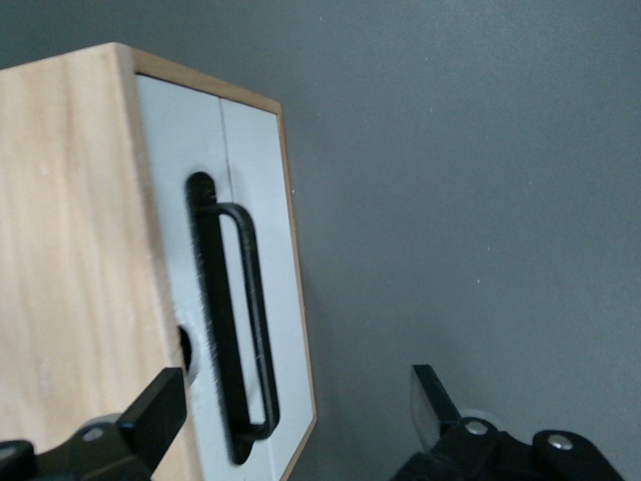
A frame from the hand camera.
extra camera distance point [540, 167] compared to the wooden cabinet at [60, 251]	10.9cm
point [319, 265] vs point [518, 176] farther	point [319, 265]
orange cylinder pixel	not in this picture
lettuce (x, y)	no lettuce in this image
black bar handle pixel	[258, 321]
